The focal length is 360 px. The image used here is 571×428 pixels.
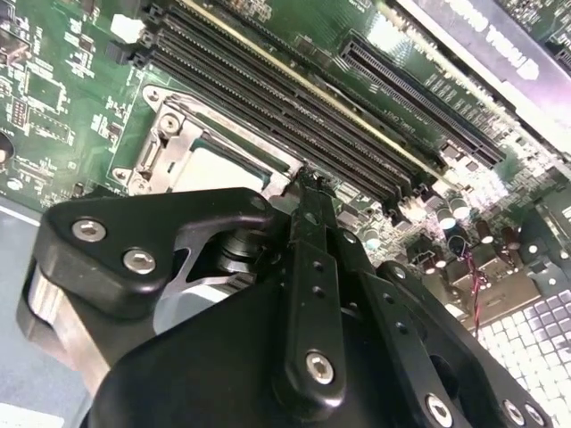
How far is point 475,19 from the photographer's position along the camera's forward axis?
0.07 metres

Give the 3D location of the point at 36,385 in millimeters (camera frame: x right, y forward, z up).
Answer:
(-121, 172, -85)

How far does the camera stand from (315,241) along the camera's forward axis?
10.9 cm

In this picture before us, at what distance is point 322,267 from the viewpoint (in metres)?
0.09

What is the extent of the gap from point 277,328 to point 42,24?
0.16m

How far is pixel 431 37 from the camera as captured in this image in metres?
0.07

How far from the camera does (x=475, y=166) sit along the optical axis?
17.1 cm

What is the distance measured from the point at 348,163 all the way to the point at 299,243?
92 mm

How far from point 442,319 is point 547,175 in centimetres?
12.1

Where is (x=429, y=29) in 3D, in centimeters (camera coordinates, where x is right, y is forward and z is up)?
(3.0, 7.3, 3.8)

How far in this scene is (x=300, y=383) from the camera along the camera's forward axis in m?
0.06

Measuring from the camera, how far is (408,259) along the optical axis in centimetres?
21.2

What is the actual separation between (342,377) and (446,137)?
0.446ft

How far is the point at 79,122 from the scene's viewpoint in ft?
0.58

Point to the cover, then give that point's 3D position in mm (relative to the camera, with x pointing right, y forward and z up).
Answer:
(165, 134), at (-58, 172, 38)

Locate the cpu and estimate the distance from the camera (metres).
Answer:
(214, 169), 0.178 metres

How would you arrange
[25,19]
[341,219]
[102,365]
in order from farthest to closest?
[341,219] > [25,19] > [102,365]

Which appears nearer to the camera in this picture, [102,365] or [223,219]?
[102,365]

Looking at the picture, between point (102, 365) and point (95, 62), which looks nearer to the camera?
point (102, 365)
